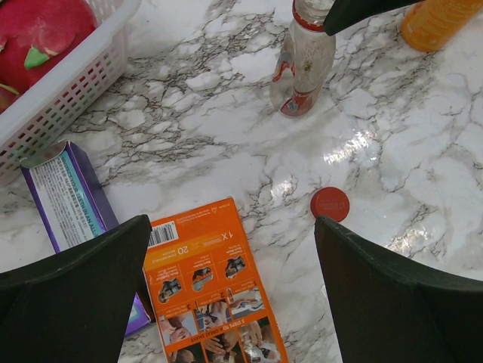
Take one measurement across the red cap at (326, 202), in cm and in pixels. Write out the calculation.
Real span ≈ 4.1 cm
Edges: (311, 200), (349, 206)
Span in the image = √((349 - 311)² + (206 - 200)²) = 38 px
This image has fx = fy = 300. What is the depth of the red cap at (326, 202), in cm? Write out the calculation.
Depth = focal length × real span / span in the image = 300 × 4.1 / 38 = 32.4 cm
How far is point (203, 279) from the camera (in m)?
0.273
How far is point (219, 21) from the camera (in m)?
0.372
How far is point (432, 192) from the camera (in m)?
0.334
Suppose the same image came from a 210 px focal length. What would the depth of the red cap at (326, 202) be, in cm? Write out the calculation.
Depth = focal length × real span / span in the image = 210 × 4.1 / 38 = 22.7 cm
